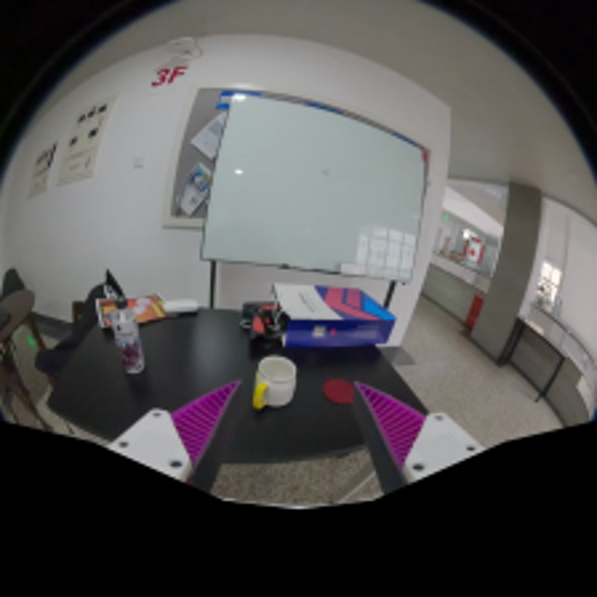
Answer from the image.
Query: The whiteboard at 315,182 is further than the surface at 195,451 by how much (mm)? Just the number.
Result: 980
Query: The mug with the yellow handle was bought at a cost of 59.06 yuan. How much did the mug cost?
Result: 59.06 yuan
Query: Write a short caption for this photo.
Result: Gripper facing a mug on a dark table
Query: Estimate the distance between the camera and the dark table at 161,374. Use mm. Just the number.
Result: 476
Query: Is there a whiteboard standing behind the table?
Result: Yes, there is.
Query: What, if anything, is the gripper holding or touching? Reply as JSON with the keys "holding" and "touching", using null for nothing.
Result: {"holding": null, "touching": null}
